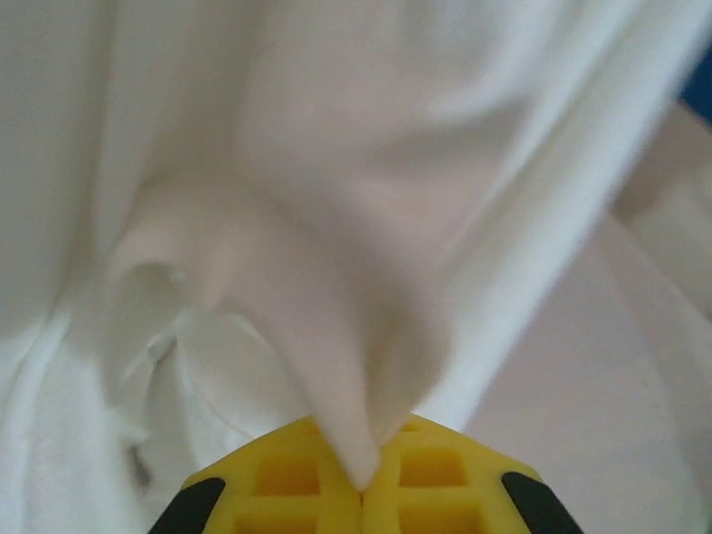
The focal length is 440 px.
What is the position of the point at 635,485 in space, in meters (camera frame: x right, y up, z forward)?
(0.232, -0.182, 0.360)

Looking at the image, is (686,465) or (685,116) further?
(685,116)

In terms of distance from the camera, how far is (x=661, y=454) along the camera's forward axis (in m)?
0.387

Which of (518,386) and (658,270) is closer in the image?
(518,386)

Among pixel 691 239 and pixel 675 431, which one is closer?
pixel 675 431

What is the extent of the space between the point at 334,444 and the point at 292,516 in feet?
0.051

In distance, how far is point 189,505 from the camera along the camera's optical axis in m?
0.058

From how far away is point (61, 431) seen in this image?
16.4cm

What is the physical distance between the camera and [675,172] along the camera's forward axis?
54.7 cm

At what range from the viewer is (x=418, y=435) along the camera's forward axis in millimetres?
76

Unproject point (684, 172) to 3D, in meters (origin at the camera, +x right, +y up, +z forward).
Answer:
(0.410, 0.117, 0.541)

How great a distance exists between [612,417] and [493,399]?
0.126 meters

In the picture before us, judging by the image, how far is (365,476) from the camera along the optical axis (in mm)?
64

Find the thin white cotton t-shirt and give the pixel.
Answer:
(334, 167)

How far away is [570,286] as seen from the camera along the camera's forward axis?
46.3 cm

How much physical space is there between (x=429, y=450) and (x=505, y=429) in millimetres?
308

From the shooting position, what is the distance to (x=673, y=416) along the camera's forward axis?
0.416 m

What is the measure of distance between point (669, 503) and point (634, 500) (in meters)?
0.037
